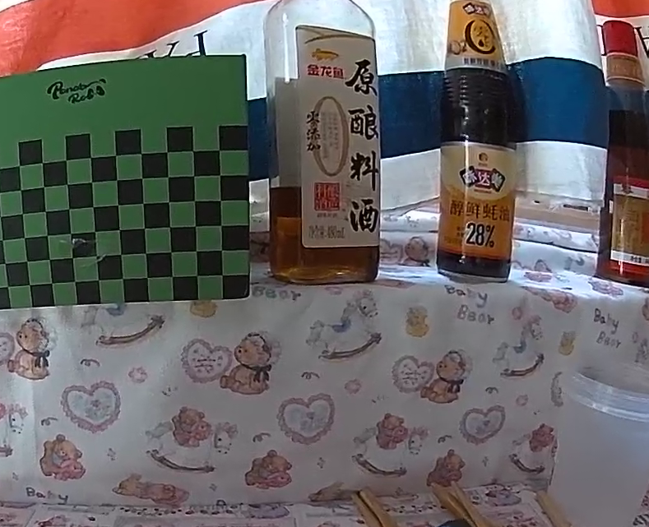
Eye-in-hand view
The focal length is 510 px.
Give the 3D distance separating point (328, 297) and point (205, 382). ~9.0cm
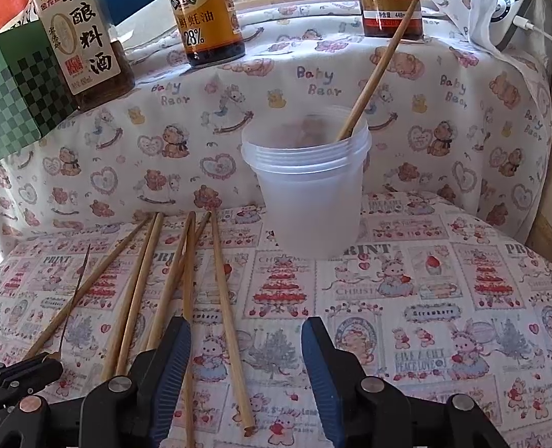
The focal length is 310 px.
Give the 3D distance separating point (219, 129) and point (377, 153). ~15.2cm
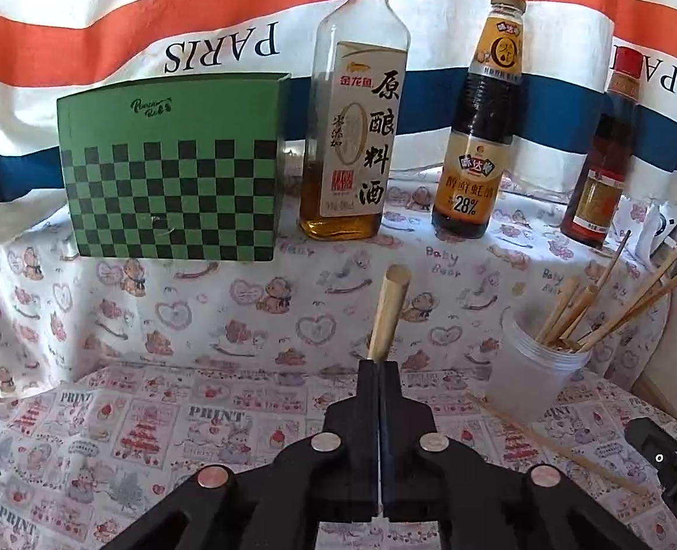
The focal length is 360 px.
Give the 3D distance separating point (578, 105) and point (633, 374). ~42.8cm
